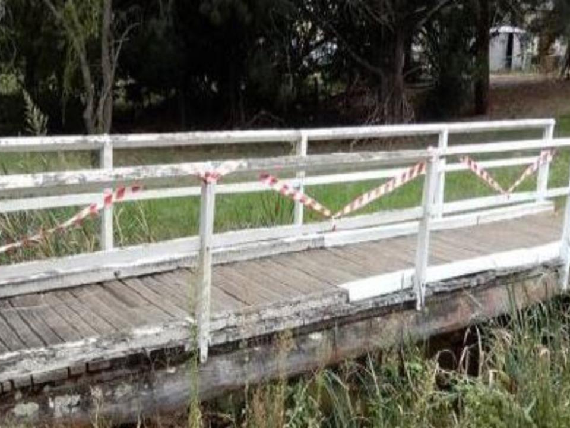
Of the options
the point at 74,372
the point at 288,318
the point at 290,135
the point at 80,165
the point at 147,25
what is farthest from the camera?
the point at 147,25

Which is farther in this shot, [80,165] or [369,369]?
[80,165]

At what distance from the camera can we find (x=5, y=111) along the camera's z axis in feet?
63.9

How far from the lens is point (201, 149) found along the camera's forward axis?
17.5 meters

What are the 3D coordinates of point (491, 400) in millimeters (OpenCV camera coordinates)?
(1033, 935, 3900)

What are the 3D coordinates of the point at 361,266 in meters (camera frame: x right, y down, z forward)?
(0.59, 0.40, 6.01)

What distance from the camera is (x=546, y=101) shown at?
2170 centimetres

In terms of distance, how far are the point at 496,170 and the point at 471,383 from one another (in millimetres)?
8989

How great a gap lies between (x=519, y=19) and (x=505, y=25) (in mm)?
1087

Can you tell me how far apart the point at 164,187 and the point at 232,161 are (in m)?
3.37

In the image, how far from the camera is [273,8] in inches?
639

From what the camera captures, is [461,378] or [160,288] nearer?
[461,378]

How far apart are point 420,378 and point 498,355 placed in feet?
1.78

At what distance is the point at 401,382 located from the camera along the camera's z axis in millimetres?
4574

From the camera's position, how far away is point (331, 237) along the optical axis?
6549 millimetres

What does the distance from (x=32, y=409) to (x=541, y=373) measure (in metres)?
2.62

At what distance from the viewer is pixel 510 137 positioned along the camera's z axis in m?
17.6

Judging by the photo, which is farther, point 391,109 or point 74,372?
point 391,109

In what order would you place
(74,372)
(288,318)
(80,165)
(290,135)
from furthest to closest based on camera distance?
(80,165)
(290,135)
(288,318)
(74,372)

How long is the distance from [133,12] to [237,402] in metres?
14.1

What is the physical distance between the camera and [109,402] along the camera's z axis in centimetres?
417

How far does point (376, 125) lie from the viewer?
17279mm

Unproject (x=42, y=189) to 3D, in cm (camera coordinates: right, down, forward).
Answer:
(-123, -12, 399)
